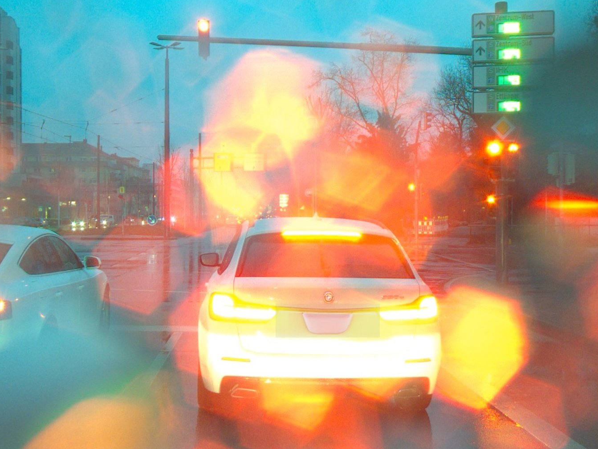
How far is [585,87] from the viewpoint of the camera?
1606 cm

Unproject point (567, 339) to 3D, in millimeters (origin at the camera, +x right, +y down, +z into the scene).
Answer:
(3502, 1418, 9531)

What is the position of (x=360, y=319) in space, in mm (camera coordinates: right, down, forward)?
(410, 608, 4884)

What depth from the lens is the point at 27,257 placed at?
529 centimetres

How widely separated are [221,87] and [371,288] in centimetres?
6501

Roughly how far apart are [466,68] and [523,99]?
1423 mm

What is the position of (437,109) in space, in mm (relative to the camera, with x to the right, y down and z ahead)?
(3192, -2540, 16735)

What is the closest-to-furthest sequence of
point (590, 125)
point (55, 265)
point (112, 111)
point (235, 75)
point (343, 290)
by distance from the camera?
1. point (343, 290)
2. point (55, 265)
3. point (590, 125)
4. point (112, 111)
5. point (235, 75)

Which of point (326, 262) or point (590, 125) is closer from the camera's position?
point (326, 262)

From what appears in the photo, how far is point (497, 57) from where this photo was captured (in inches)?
647

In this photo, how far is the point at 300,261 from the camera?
4.92 m

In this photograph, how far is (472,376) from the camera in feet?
16.2

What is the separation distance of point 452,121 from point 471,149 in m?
0.75

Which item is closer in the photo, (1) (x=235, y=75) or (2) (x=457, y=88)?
(2) (x=457, y=88)

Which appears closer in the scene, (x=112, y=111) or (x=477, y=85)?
(x=477, y=85)

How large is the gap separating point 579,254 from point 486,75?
433cm

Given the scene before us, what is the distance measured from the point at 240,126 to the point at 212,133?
2.83 meters

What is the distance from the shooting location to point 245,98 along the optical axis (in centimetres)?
6850

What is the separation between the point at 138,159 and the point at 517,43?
3135 centimetres

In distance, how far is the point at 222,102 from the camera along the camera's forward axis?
224 ft

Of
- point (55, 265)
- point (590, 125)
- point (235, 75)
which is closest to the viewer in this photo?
point (55, 265)

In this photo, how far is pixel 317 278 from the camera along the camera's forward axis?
16.1 feet

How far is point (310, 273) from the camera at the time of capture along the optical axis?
489 centimetres
